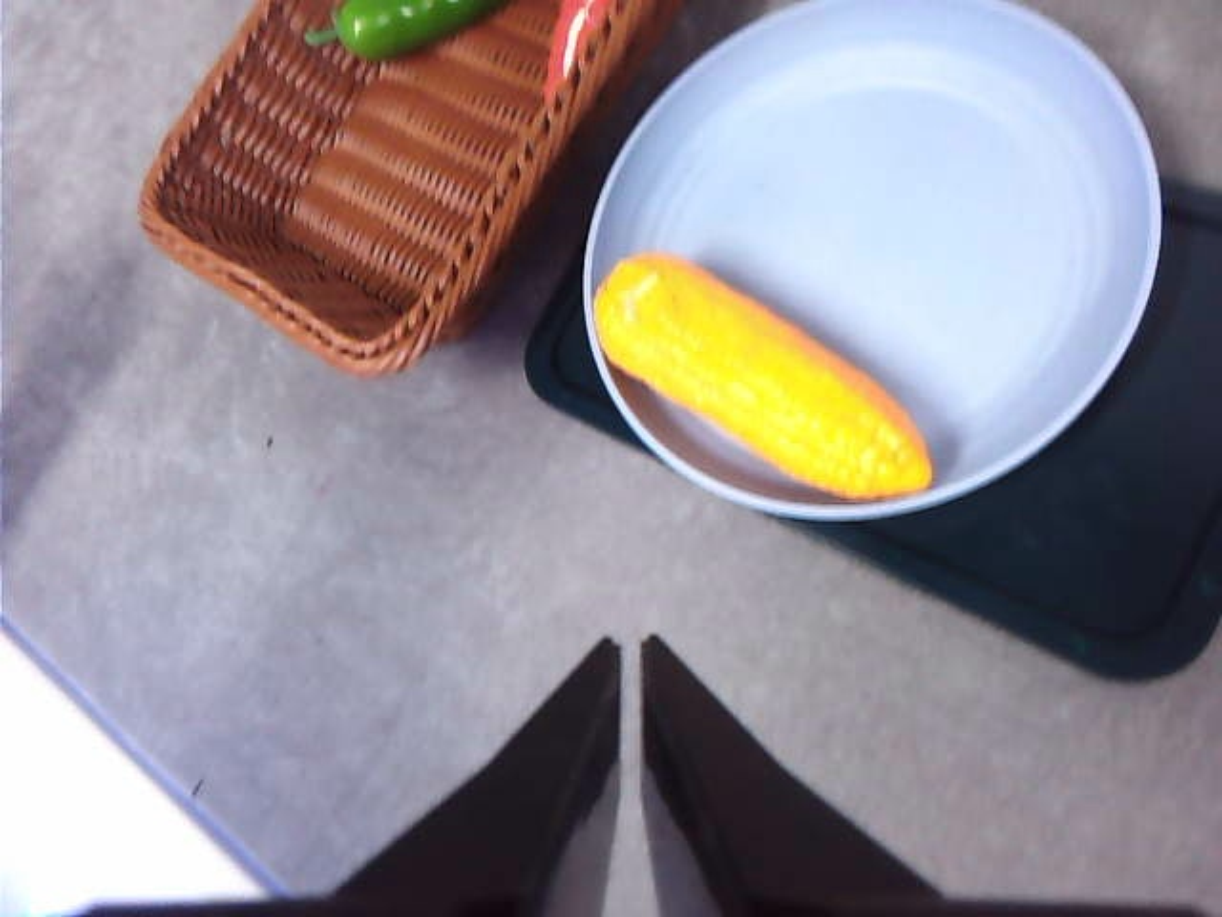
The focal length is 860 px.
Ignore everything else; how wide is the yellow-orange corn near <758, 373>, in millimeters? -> Looks like 44 millimeters.
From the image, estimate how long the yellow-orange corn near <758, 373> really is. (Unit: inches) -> It comes to about 5.3 inches.
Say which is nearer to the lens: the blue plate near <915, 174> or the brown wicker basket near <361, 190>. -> the blue plate
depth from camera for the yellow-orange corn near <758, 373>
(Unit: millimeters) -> The yellow-orange corn near <758, 373> sits about 291 millimeters away.
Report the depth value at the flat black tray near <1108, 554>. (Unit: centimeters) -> Maybe 27.6 centimeters.
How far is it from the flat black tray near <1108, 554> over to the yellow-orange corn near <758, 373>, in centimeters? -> I'd say 12.5 centimeters.
